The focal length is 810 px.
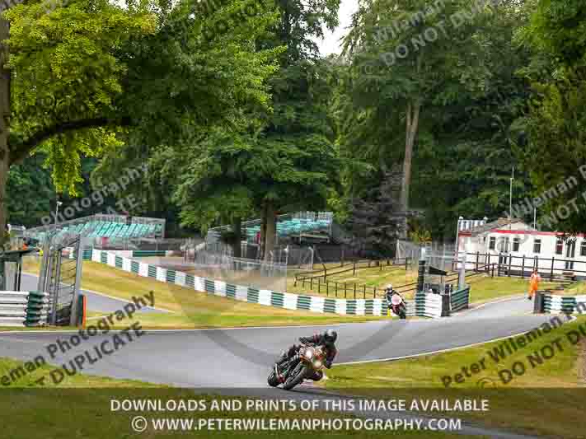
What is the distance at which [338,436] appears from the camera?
10.3 meters

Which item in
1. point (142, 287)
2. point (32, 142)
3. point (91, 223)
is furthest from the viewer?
point (91, 223)

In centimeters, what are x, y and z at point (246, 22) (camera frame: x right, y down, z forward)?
(-143, -599, 2472)

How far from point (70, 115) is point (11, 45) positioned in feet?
14.0

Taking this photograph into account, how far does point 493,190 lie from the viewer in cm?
5987

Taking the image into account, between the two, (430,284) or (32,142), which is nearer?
(32,142)

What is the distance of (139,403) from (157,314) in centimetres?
2177

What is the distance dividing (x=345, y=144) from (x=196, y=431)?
57.9 meters

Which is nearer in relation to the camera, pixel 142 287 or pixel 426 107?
pixel 142 287

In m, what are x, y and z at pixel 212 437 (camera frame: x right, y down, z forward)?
(-1.00, 2.69, 10.02)

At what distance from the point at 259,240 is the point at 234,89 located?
121 feet

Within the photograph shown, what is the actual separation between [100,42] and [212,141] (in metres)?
29.6

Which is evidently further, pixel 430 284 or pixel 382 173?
pixel 382 173

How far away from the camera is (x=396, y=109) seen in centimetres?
6524

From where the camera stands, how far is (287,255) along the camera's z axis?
54.1m

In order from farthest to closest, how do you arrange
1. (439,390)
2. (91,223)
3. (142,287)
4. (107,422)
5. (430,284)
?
(91,223) → (142,287) → (430,284) → (439,390) → (107,422)

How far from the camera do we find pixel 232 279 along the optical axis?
4853 centimetres

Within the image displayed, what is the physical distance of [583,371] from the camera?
20.9 metres

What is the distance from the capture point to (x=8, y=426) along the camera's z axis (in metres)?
10.1

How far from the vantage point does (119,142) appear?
29.1 metres

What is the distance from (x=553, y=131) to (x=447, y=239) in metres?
43.0

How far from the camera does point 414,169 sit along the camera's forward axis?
66.6m

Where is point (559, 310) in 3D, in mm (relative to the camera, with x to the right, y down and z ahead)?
(11060, 3766, 33656)
